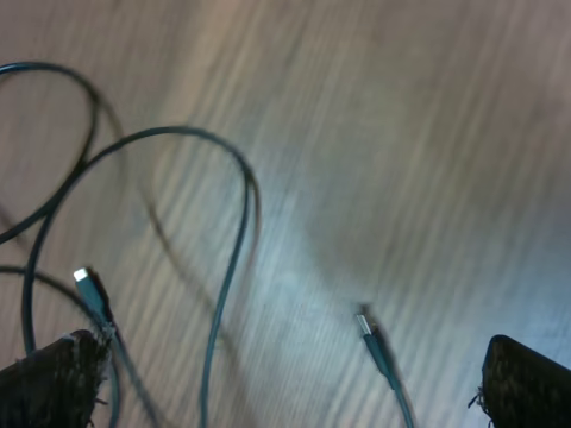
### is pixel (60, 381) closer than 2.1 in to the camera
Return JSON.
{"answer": false}

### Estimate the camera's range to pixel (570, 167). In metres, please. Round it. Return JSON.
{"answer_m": 0.21}

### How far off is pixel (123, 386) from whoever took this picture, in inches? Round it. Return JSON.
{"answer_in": 11}

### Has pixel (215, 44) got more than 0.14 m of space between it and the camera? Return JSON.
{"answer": true}

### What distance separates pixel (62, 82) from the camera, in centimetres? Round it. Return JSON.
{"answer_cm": 28}

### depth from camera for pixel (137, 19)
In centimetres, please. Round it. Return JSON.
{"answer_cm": 27}

